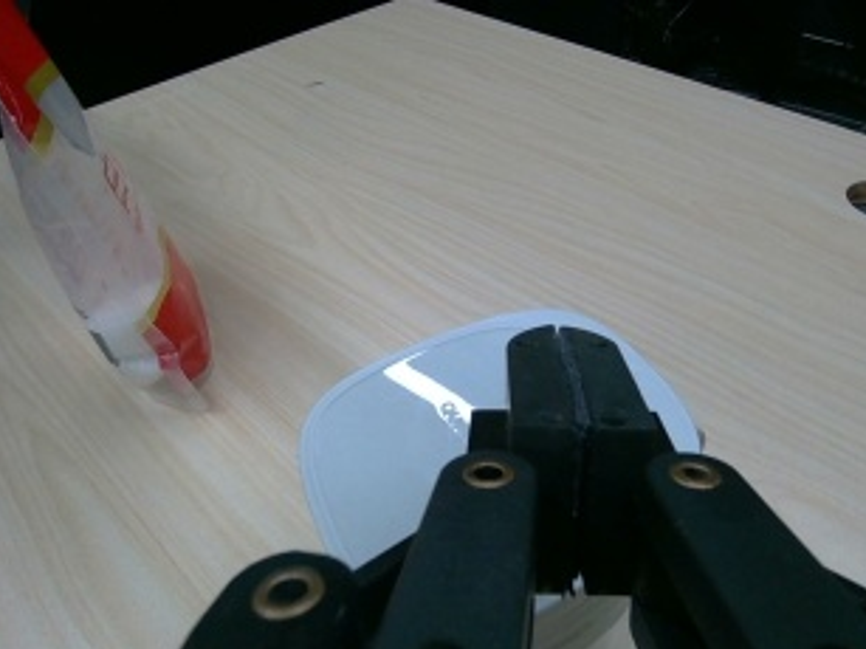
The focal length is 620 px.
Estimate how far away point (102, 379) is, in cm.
30.4
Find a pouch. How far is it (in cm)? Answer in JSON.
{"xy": [102, 241], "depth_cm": 22.4}
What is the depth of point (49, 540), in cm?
24.6
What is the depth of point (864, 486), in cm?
26.0
